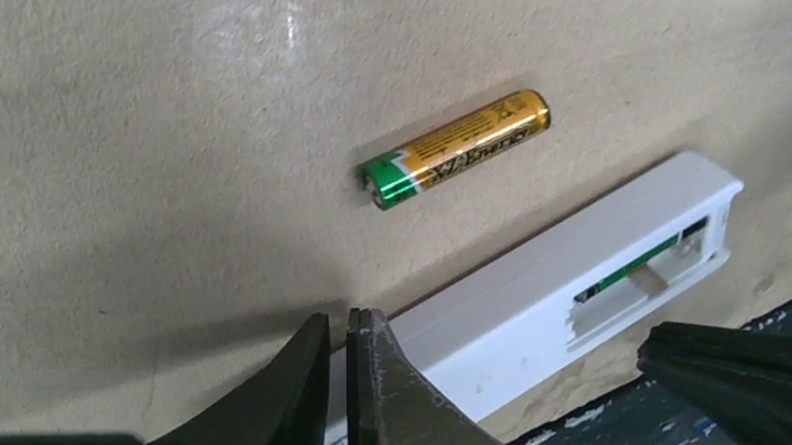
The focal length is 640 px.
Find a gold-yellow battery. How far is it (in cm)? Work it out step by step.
Location: (459, 148)
Endpoints: (367, 190), (544, 101)
Size in the image = √((544 − 367)² + (190 − 101)²) = 198 px
Real size ≈ 4.3 cm
Distance from the camera = focal length × real size ÷ size in the image = 640 × 4.3 ÷ 198 = 13.9 cm
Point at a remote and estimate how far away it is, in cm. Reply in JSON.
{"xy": [572, 283], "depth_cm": 16.0}
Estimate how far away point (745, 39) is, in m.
0.171
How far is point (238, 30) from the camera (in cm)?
10.7
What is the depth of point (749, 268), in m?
0.251
